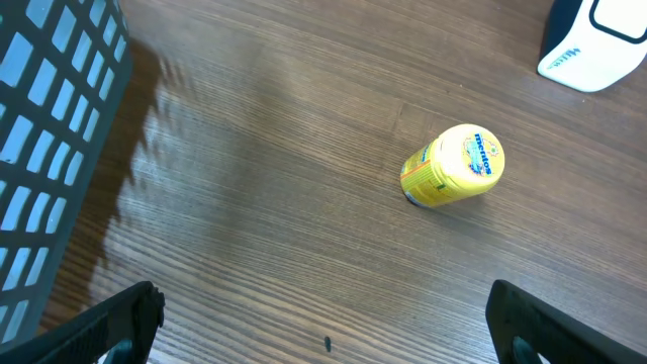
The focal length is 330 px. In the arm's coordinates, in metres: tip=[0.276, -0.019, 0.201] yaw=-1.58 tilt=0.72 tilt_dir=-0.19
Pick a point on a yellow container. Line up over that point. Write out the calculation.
Yellow container: at (452, 171)
Spot straight below the gripper: (285, 275)
Gap right in the picture ≈ 0.118 m
Gap up in the picture ≈ 0.080 m
Picture right, in the arm's axes = (cos(yaw), sin(yaw)) = (cos(-1.58), sin(-1.58)) = (-0.009, -1.000)
Picture up, in the arm's axes = (-sin(yaw), cos(yaw)) = (1.000, -0.009)
Move = gap right × picture right + gap up × picture up = 0.118 × (-0.009, -1.000) + 0.080 × (1.000, -0.009) = (0.079, -0.119) m
New position = tip + move = (0.276, -0.019) + (0.079, -0.119) = (0.355, -0.138) m
Length of the move = √(0.079² + (-0.119)²) = 0.143 m
Lined up before the move (within 0.02 m)? 0.143 ≥ 0.02, so no
